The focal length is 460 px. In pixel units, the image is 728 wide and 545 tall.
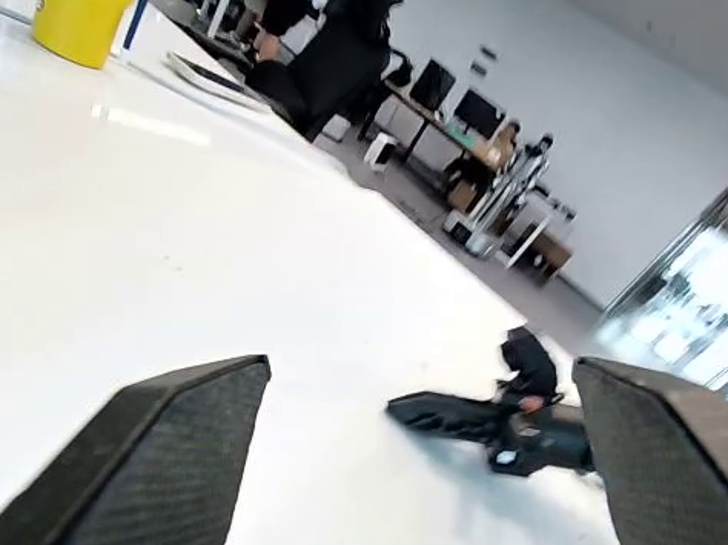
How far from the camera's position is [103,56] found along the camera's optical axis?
0.573m

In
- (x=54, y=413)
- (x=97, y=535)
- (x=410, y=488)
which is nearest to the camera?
(x=97, y=535)

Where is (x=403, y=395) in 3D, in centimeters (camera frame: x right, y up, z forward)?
(3.0, -9.4, 34.6)

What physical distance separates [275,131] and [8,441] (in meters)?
0.682

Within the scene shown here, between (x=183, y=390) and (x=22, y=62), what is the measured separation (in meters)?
0.541

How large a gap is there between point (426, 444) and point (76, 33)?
0.540 metres

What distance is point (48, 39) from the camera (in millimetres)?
541

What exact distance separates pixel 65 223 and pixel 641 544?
33.9cm

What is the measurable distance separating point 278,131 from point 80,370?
2.104ft

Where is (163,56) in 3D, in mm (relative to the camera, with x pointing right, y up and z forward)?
(-294, 317, 781)

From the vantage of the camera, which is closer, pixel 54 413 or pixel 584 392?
pixel 584 392

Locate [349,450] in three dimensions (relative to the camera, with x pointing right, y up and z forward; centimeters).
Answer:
(-0.9, -10.5, 26.6)

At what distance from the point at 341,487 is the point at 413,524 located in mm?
47

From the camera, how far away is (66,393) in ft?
0.685

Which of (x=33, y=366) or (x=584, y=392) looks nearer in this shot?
(x=584, y=392)

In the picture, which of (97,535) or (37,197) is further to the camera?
(37,197)

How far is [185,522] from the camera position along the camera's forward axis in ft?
0.220

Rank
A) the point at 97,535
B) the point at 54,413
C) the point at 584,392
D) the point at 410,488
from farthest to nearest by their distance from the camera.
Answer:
the point at 410,488 → the point at 54,413 → the point at 584,392 → the point at 97,535

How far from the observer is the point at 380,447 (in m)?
0.284

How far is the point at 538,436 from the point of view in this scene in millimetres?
298

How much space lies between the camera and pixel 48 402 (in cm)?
20.1

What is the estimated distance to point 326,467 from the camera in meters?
0.246

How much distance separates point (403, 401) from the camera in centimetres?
31.2
